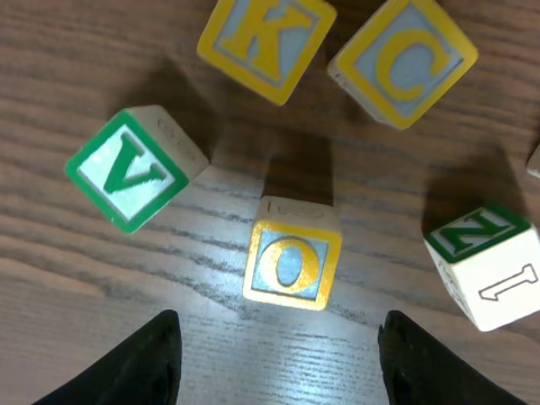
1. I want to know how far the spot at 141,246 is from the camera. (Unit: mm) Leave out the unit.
156
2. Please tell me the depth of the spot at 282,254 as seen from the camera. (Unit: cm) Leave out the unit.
12.1
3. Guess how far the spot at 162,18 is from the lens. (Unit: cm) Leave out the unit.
13.1
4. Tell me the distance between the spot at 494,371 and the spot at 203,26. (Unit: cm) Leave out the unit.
19.3
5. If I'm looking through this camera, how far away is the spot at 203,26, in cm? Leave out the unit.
13.0
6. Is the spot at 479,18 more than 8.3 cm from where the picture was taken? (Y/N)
Y
